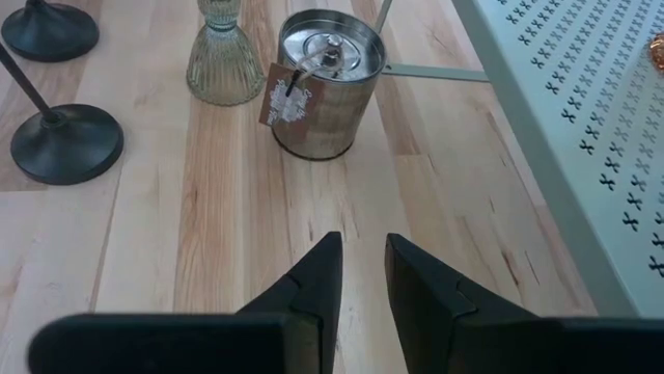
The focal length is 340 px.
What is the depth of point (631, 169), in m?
0.130
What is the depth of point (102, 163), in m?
0.241
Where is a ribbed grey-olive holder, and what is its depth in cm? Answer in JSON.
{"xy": [224, 57], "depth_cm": 27.9}
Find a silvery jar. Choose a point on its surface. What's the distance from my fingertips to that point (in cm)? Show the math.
Where the fingertips would meet: pixel (366, 246), depth ≈ 10.9 cm
Silvery jar: pixel (323, 84), depth ≈ 21.4 cm
Forward = object depth - fingertip depth = 21.4 - 10.9 = 10.5 cm
Right of the fingertips ≈ -1.7 cm
Down from the fingertips ≈ -8.5 cm
Total distance = √(forward² + right² + down²) = √(10.5² + (-1.7)² + (-8.5)²) = 13.6 cm
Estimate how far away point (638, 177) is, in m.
0.129
